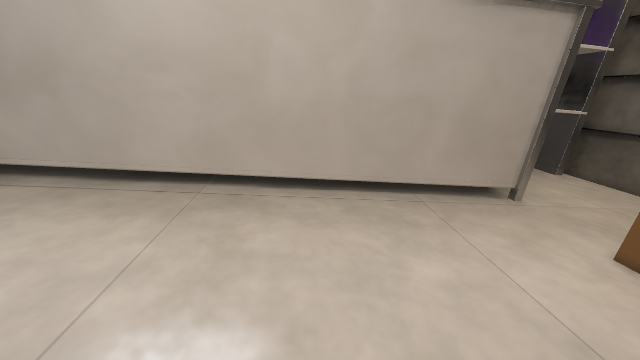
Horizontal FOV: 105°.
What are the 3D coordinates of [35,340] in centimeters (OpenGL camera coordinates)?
(-48.6, -27.4, -42.2)

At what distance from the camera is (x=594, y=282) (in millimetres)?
694

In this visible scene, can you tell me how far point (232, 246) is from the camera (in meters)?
0.714

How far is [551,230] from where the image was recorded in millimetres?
982

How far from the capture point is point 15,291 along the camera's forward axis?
0.511 metres

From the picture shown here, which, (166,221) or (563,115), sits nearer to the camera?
(166,221)

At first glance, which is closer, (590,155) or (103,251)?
(103,251)

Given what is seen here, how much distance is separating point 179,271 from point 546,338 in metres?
0.821

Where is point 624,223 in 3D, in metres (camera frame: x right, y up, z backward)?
(1.366, -0.195, -1.108)

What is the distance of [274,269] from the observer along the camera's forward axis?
2.091 ft

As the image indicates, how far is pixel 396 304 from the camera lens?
0.561 meters

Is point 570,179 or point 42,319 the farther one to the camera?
point 570,179

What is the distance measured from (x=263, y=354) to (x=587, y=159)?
2505mm

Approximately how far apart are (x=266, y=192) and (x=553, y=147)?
220.1 cm

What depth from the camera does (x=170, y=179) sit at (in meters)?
1.162

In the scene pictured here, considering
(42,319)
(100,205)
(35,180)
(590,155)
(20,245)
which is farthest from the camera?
(590,155)

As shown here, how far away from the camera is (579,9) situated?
1.005 metres

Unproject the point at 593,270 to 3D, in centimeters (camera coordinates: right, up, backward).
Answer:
(82.8, -27.4, -74.8)

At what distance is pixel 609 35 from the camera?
158.6 centimetres

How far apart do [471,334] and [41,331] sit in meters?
0.805

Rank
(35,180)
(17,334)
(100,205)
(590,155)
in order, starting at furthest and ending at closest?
(590,155) > (35,180) > (100,205) > (17,334)

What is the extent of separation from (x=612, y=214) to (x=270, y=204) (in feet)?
5.368

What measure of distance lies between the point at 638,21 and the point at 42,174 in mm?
3423
